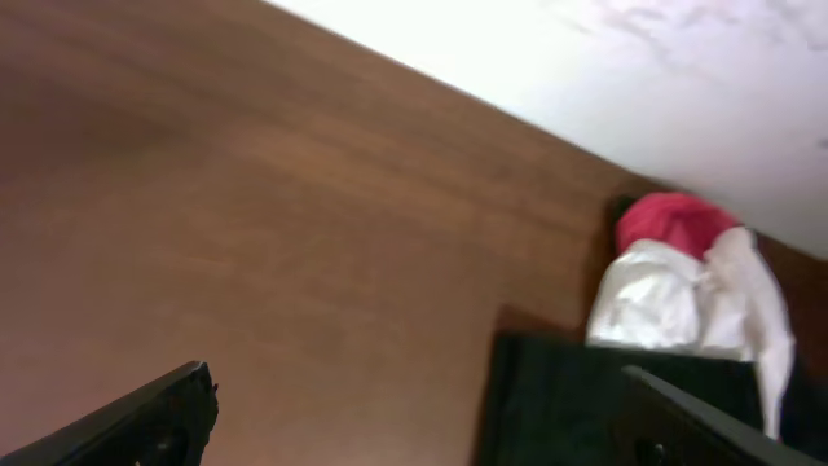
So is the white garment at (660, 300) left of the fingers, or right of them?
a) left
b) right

b)

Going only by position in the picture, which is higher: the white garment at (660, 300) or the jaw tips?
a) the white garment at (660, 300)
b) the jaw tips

a)

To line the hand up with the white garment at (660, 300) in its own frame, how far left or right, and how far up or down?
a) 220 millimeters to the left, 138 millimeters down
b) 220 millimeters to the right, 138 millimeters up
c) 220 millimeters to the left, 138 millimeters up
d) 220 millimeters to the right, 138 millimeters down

d)

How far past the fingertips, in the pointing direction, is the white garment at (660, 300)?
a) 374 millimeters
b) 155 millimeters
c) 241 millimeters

c)

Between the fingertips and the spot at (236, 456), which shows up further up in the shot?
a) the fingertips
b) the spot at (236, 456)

a)

